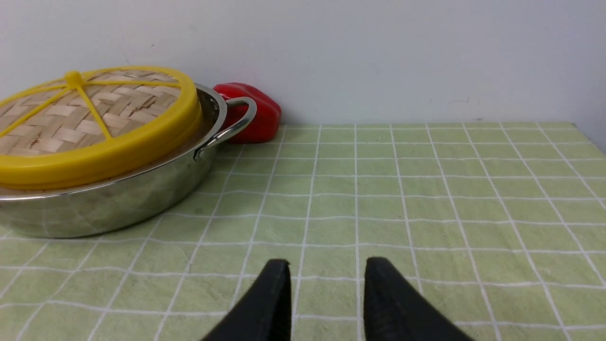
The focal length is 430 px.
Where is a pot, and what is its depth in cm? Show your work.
Location: (95, 209)
Endpoints: (18, 232), (255, 109)
Size in the image = √((255 − 18)² + (232 − 109)²) = 267 px
Real size ≈ 24.9 cm
Depth = focal length × real size ÷ size in the image = 430 × 24.9 ÷ 267 = 40.1 cm
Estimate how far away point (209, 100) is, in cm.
49.2
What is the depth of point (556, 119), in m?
0.577
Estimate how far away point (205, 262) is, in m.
0.373
